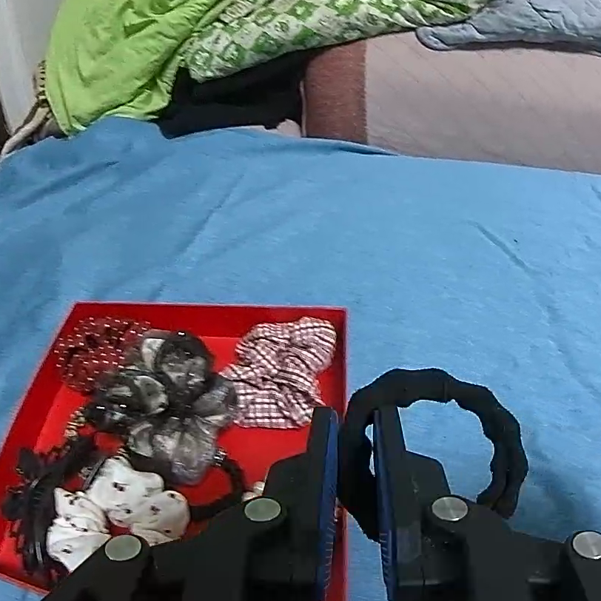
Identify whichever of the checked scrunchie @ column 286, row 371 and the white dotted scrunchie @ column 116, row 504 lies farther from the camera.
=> The checked scrunchie.
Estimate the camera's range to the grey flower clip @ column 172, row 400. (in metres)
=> About 0.246 metres.
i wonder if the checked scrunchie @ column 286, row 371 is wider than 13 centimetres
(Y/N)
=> N.
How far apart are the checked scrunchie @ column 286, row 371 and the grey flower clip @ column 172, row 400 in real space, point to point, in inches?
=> About 3.1 inches.
